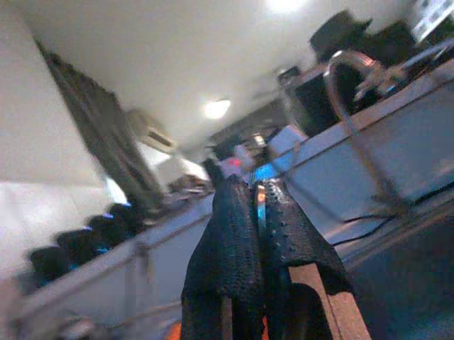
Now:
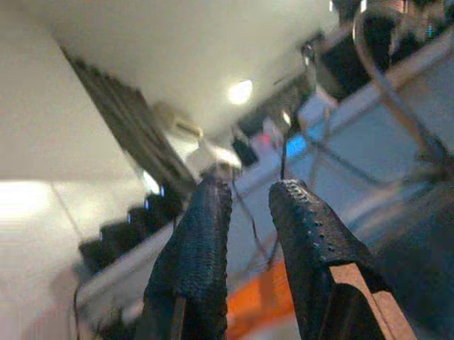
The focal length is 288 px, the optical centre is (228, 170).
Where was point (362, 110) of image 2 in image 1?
[328, 146]
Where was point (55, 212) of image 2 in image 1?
[6, 214]
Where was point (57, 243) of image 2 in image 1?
[3, 248]
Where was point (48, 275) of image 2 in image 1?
out of view
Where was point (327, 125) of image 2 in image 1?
[295, 157]
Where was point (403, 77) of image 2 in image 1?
[367, 121]
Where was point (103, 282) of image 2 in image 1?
[51, 295]
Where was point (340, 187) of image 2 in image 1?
hidden
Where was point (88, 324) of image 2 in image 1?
[28, 338]
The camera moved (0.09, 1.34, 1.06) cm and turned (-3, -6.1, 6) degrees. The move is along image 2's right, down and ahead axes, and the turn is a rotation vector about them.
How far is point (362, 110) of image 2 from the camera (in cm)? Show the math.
Match in image 1: (328, 146)
Lens distortion: small
With the camera's turn undone = (328, 146) rotated by (3, 6.1, -6) degrees = (361, 117)
Disparity in y = 117 - 110 = 7 px, too small to triangulate
Depth by eye ≈ 55.5 cm
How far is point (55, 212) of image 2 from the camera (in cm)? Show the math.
Match in image 1: (6, 214)
Lens distortion: small
With the camera's turn undone = (6, 214) rotated by (3, 6.1, -6) degrees = (57, 216)
Disparity in y = 216 - 212 = 4 px, too small to triangulate
Depth by eye ≈ 86.1 cm
